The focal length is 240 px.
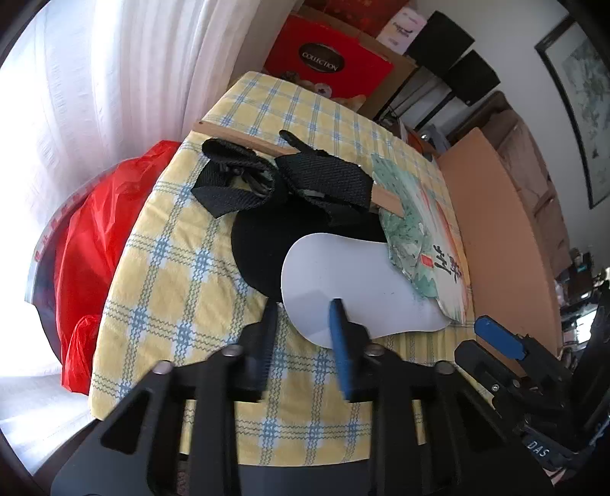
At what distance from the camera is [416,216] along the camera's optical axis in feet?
0.71

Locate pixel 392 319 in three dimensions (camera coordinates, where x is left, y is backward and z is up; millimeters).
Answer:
(-64, -154, -52)

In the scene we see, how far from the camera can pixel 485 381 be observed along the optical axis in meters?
0.09

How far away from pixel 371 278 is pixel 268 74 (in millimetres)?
577

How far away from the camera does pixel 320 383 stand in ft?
0.44

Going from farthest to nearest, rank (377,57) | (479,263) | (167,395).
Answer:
(377,57)
(479,263)
(167,395)

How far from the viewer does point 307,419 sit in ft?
0.39

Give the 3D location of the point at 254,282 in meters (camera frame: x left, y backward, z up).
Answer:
(0.026, -0.121, -0.019)

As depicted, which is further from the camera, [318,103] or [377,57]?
[377,57]

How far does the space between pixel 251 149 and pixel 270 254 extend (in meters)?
0.07

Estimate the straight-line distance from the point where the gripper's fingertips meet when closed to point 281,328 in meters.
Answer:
0.02

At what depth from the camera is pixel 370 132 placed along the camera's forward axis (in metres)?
0.29

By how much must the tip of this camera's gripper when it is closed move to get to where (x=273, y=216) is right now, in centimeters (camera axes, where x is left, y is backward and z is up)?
(1.7, -0.3, 5.2)

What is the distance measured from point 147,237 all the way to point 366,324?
0.15 meters

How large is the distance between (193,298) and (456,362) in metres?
0.17

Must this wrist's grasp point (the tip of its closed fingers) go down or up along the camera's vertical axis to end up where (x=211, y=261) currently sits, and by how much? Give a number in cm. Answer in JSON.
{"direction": "up", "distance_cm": 2.6}

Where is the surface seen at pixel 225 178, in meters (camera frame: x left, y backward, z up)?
(0.057, -0.163, 0.050)

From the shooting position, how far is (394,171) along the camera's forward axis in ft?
0.78

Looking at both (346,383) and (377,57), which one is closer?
(346,383)

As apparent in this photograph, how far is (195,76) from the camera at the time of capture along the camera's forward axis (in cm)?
22.1

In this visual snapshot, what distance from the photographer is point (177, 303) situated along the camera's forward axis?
0.396ft

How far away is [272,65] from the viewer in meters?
0.46

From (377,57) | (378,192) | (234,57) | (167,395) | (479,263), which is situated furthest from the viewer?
(377,57)

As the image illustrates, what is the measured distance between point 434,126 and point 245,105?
110.6 centimetres

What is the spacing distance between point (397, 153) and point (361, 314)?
254mm

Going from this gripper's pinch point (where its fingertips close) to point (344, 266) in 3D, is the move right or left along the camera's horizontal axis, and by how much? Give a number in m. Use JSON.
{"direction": "right", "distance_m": 0.025}

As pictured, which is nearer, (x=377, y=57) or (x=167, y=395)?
(x=167, y=395)
